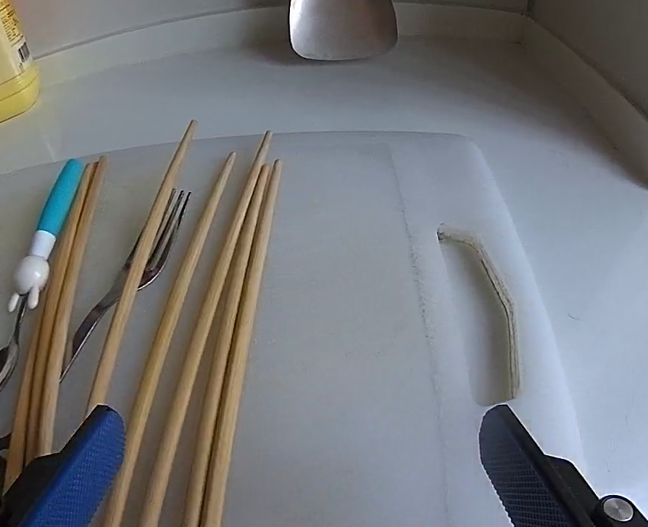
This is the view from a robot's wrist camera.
how far away is the cutting board at (371, 384) from the camera in this shot
=> around 16.9 centimeters
Tell me the distance between the camera and the chopsticks at (221, 354).
=> around 17.0 centimeters
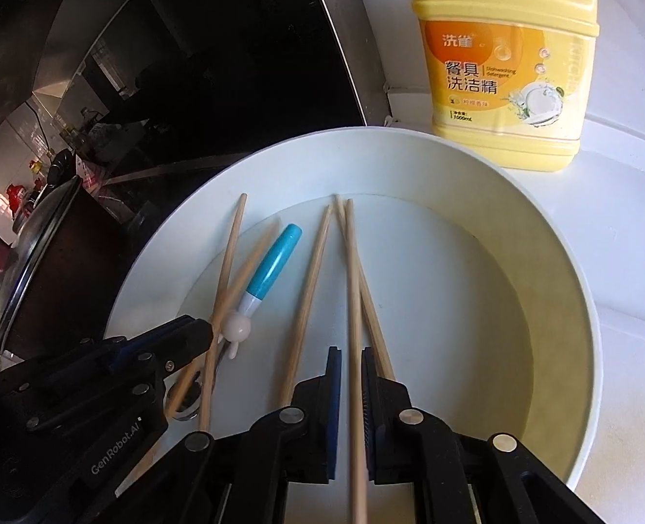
how far away is the teal handle at (273, 264) from the camera in this shot
=> around 20.0 centimeters
Tell me the distance between the camera and the yellow detergent jug at (504, 65).
=> around 14.6 centimeters
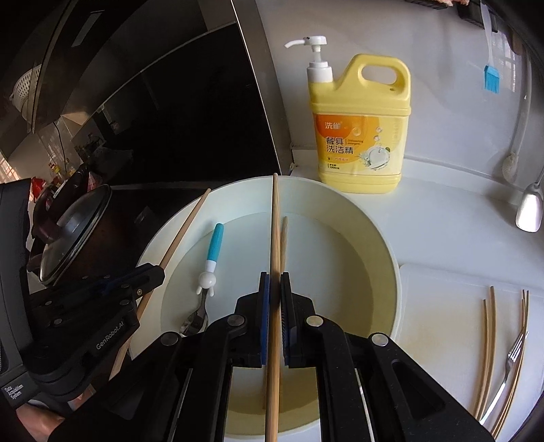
how far away is the white counter at (442, 211) from the camera in this shot
=> around 26.1 centimeters
Tell me the distance between the camera and the white cutting board at (442, 306).
=> around 17.1 centimeters
